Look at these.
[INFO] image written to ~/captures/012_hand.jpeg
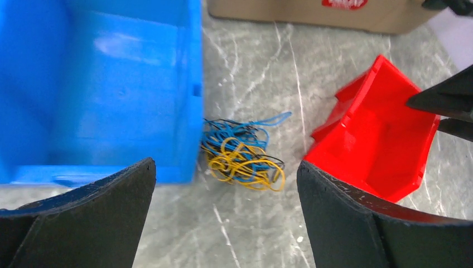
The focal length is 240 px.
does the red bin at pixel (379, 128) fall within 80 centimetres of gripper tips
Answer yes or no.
yes
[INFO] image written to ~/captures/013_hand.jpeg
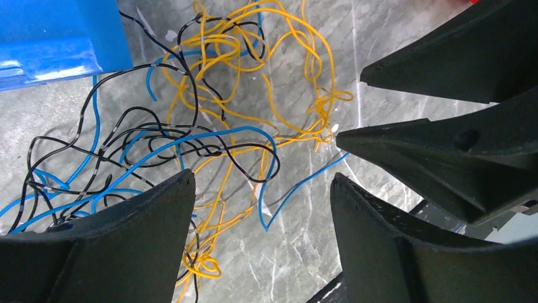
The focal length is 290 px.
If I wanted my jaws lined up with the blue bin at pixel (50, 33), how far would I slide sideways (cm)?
About 8.0 centimetres left.
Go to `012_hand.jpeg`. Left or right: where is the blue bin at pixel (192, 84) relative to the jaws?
For the blue bin at pixel (192, 84), it's left.
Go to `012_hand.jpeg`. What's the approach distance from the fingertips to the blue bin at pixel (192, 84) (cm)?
The blue bin at pixel (192, 84) is 7.6 centimetres ahead.
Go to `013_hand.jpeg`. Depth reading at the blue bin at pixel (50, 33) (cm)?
About 11.1 centimetres from the camera.
